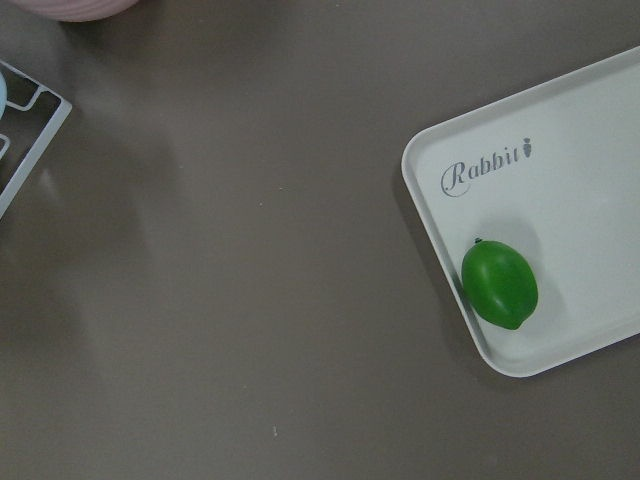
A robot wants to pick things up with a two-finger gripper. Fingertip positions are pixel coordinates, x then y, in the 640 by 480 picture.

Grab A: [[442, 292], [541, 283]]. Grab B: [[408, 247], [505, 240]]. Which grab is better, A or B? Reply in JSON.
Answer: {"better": "A", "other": "slips"}

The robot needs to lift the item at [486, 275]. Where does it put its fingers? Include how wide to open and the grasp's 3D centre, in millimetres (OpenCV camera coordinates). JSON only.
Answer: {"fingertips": [[489, 232], [496, 337]], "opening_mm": 85, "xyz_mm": [140, 34, 378]}

